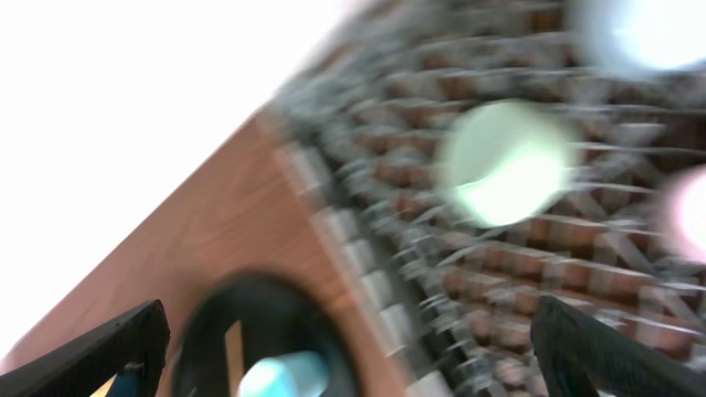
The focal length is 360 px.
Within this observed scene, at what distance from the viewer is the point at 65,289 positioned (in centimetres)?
79.7

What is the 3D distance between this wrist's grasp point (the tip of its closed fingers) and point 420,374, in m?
0.291

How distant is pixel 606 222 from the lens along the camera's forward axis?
323 mm

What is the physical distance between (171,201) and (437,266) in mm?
516

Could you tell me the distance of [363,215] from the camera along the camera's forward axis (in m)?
0.453

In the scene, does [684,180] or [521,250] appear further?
[521,250]

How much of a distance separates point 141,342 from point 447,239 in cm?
35.3

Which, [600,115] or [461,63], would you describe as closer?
[600,115]

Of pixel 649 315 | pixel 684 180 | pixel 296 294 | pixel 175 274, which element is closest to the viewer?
pixel 684 180

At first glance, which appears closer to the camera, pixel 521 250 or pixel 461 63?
pixel 521 250

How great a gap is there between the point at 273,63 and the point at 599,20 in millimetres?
399

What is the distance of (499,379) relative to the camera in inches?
14.25

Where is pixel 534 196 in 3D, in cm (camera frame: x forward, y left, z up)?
(28.4, -14.7, 0.0)

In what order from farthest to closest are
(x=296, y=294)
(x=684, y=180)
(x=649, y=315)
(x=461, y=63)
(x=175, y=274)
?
(x=175, y=274), (x=296, y=294), (x=461, y=63), (x=649, y=315), (x=684, y=180)

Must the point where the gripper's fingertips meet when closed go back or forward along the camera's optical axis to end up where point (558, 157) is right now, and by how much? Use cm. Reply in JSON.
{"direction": "forward", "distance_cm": 18.8}

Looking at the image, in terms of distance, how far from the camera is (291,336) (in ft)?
1.638

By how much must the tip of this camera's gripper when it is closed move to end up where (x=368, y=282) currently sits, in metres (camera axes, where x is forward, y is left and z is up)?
(0.285, -0.021, -0.056)

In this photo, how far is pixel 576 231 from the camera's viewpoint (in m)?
0.335

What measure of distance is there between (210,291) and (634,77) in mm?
620

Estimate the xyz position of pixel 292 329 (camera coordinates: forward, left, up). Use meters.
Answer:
(0.500, 0.079, -0.185)

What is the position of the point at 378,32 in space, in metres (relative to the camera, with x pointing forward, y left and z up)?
(0.415, -0.034, 0.191)

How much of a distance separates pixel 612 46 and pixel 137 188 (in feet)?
2.228

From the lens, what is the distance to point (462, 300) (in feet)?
1.271

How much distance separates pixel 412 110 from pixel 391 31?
0.094 m

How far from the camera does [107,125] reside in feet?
1.591

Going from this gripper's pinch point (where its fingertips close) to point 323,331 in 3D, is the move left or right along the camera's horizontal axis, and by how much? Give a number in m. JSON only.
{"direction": "left", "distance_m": 0.034}

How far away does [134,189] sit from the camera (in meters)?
0.619
